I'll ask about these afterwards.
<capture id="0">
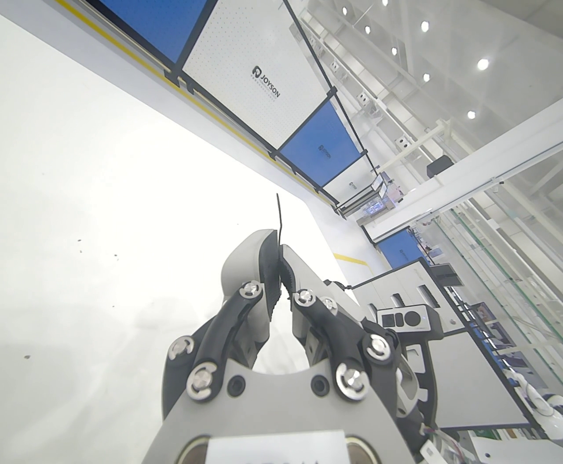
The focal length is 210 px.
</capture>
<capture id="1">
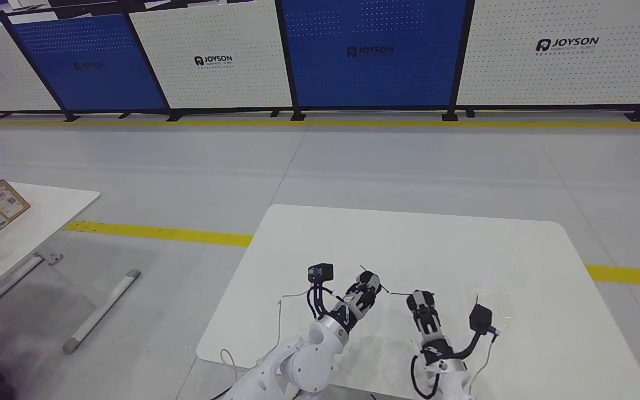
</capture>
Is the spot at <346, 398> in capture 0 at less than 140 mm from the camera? Yes
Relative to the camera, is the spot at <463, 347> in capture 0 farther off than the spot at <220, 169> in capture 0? Yes
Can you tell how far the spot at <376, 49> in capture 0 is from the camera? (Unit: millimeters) 4176 mm
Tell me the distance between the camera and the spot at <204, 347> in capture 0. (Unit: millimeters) 70 mm
